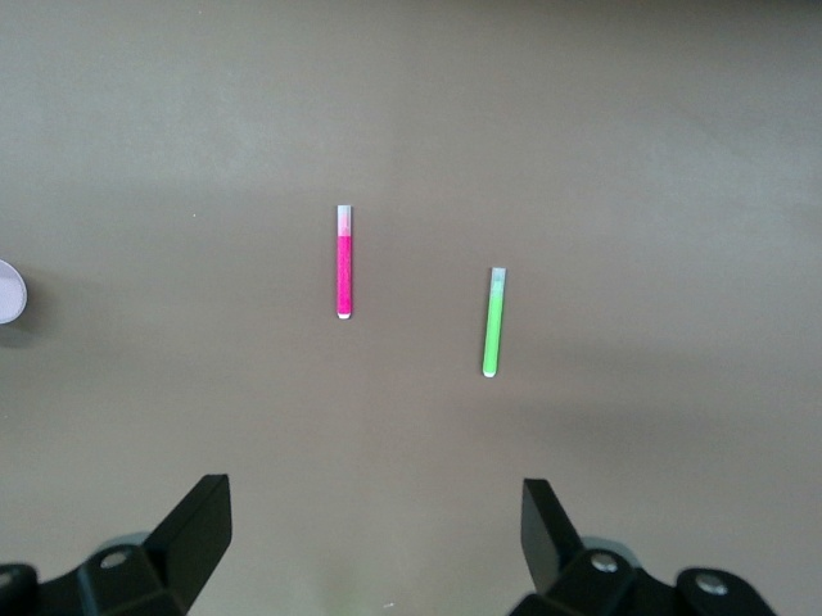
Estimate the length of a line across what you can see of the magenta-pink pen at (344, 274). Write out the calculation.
True size ≈ 13.3 cm
Edge pixels: (344, 205), (344, 318)
Size in the image = 318 - 205 = 113 px
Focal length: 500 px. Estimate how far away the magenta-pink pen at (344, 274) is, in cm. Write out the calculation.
Distance = focal length × true size / size in the image = 500 × 13.3 / 113 = 58.8 cm
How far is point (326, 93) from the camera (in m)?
0.558
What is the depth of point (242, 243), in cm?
58.8
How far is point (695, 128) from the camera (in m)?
0.560
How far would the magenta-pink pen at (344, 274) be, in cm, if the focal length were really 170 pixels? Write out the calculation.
Distance = focal length × true size / size in the image = 170 × 13.3 / 113 = 20.0 cm
